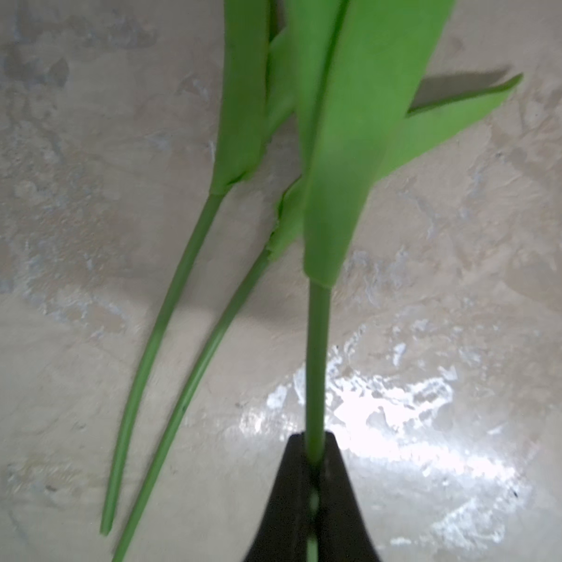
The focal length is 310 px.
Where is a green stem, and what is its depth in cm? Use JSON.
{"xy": [214, 200], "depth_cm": 12.5}
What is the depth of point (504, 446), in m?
0.138
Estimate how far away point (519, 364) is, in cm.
13.2
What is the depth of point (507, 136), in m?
0.119
